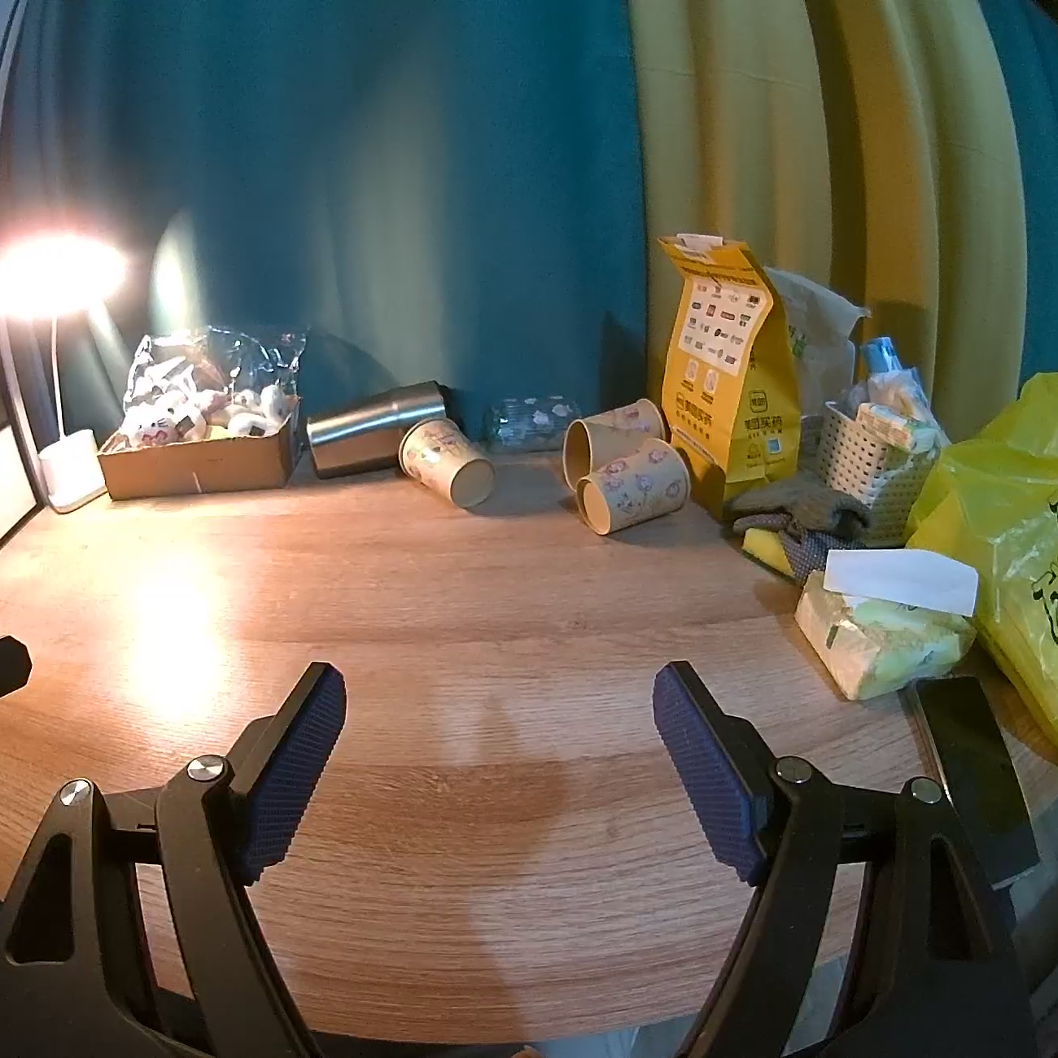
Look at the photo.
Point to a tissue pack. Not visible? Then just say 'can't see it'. [881, 636]
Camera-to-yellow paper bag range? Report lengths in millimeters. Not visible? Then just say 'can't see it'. 389 millimeters
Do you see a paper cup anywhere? yes
